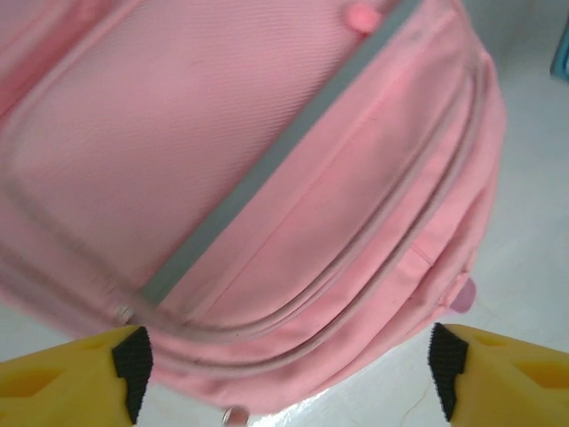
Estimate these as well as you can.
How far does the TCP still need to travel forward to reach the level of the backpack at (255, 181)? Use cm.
about 8.3 cm
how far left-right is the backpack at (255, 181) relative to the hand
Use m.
0.016 m left
